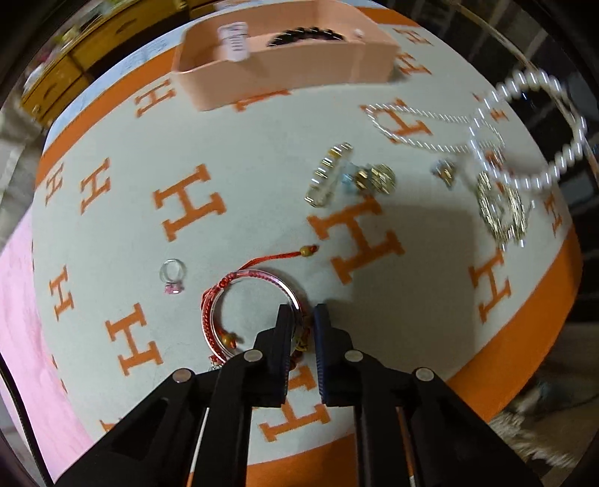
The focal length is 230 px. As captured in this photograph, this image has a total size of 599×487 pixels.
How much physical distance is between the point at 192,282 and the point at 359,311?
4.01 inches

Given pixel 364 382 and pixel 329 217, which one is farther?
pixel 329 217

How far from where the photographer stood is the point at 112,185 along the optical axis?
14.4 cm

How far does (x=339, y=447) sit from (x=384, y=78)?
0.968 ft

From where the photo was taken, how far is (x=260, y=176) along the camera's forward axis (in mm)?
142

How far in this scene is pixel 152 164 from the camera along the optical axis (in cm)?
14.6

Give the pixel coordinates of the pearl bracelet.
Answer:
[539,127]

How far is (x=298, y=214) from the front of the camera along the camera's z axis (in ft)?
0.45

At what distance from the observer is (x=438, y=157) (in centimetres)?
14.5

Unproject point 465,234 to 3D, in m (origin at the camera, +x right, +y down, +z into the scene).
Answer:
(0.122, -0.014, 0.135)

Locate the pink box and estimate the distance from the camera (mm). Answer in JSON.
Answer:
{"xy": [285, 86], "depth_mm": 151}

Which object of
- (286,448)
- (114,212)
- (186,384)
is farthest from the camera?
(114,212)

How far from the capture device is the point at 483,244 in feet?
0.44

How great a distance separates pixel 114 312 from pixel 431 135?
0.939 feet

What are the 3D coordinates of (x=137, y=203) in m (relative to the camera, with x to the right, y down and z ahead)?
(-0.121, -0.038, 0.141)

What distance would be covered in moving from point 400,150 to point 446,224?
2.49 inches

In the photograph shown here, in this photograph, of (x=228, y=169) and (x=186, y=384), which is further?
(x=228, y=169)

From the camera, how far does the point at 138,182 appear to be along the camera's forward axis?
5.65 inches

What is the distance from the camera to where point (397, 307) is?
128 mm

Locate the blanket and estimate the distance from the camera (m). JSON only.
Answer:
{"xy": [112, 232], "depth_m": 0.137}
